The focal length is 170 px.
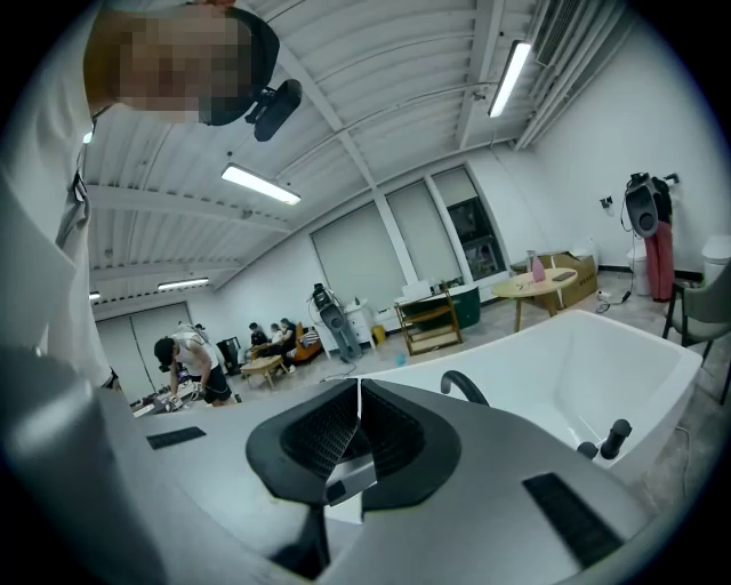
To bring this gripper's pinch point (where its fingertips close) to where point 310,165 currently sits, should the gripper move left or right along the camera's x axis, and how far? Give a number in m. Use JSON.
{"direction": "left", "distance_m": 0.699}

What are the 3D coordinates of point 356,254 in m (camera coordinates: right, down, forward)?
(-0.137, -0.695, 3.099)

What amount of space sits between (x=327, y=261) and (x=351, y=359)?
72.88 inches

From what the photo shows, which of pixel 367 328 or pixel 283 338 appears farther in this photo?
pixel 283 338

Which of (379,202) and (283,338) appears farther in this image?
(283,338)

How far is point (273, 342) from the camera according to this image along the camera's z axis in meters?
3.373

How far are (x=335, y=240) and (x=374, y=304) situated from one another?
1.408 meters

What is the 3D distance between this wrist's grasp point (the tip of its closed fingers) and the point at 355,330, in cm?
273.1

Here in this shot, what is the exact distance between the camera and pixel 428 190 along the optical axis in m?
2.654

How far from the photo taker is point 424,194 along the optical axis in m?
2.696

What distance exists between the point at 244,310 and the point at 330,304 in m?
2.941

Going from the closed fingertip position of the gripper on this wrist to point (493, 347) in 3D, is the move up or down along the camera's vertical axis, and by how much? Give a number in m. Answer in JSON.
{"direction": "down", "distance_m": 0.222}

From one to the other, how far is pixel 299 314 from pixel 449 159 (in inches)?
161.04

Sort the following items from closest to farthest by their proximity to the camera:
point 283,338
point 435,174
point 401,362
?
point 401,362 < point 435,174 < point 283,338

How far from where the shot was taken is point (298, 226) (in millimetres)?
3025

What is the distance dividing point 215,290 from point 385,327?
193.06 inches

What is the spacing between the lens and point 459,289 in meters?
2.296

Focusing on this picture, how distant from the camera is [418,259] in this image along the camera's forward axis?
9.469ft

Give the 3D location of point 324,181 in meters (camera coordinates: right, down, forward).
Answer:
(-0.601, -1.694, 2.332)

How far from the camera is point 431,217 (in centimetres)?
272.9

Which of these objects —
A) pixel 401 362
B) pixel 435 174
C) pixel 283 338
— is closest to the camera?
pixel 401 362

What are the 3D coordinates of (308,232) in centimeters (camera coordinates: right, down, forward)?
(-108.1, -116.7, 318.4)

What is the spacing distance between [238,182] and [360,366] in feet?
8.641

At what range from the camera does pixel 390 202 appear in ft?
9.416

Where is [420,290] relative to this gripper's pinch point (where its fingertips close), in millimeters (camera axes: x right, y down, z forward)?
(659, -71, 1833)

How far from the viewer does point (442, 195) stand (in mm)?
2626
